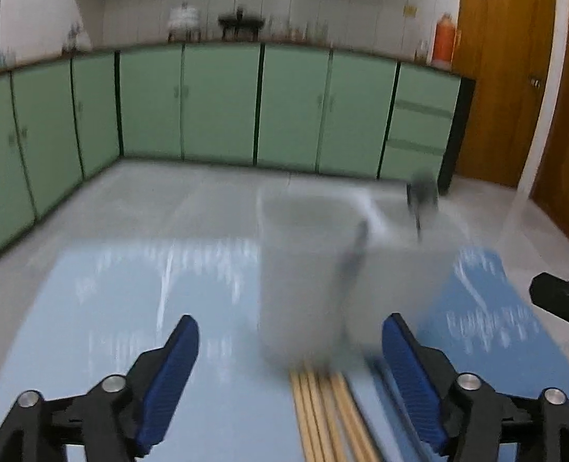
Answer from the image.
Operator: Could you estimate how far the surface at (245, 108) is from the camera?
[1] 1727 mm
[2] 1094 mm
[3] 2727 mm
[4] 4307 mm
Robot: [1] 1727 mm
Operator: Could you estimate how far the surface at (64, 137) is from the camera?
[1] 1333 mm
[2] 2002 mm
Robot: [1] 1333 mm
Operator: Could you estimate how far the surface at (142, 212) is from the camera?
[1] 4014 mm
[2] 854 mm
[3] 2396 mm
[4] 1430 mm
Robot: [4] 1430 mm
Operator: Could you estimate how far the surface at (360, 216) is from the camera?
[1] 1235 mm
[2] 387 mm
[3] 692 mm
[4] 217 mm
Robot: [4] 217 mm
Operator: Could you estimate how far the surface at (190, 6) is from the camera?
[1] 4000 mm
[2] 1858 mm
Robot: [2] 1858 mm
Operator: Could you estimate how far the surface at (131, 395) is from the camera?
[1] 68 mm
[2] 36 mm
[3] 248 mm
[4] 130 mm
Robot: [1] 68 mm
